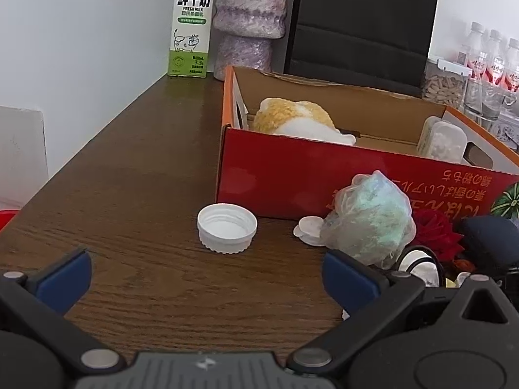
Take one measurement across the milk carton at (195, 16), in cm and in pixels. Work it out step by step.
Physical size ≈ 6.9 cm
Edges: (173, 14), (211, 18)
Apparent size = √((211 − 173)² + (18 − 14)²) = 38 px
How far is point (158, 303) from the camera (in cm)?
19.7
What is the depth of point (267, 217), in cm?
28.3
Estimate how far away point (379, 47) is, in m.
0.57
